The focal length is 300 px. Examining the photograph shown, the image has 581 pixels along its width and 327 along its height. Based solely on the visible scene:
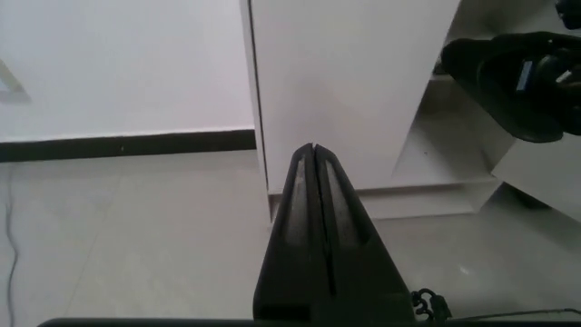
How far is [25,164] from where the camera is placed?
845mm

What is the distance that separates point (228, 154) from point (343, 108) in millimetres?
483

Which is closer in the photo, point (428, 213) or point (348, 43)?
point (348, 43)

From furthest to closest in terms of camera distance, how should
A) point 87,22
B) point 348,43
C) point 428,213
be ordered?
point 428,213 > point 87,22 > point 348,43

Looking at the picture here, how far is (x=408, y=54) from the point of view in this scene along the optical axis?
16.07 inches

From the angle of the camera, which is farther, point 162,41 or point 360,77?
point 162,41

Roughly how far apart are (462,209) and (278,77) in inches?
24.96

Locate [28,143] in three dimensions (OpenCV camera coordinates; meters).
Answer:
(-0.717, -0.068, 0.808)

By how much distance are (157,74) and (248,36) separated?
43.0 centimetres

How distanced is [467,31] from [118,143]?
928mm

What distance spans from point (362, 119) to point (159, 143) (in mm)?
602

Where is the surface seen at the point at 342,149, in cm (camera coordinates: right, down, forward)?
(10.1, -3.3, 53.9)

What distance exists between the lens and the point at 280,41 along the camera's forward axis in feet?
1.251

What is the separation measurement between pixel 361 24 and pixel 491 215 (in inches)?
26.67

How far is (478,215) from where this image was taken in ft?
2.534

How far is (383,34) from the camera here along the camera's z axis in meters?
0.385

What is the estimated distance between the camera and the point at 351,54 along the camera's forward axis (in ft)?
1.326

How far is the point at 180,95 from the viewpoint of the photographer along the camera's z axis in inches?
29.47

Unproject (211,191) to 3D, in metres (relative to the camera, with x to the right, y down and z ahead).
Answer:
(-0.207, 0.064, 0.799)

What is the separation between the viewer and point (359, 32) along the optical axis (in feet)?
1.249

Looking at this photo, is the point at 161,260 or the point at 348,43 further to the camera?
the point at 161,260

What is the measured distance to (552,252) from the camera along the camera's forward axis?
714 millimetres

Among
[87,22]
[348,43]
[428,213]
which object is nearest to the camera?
[348,43]
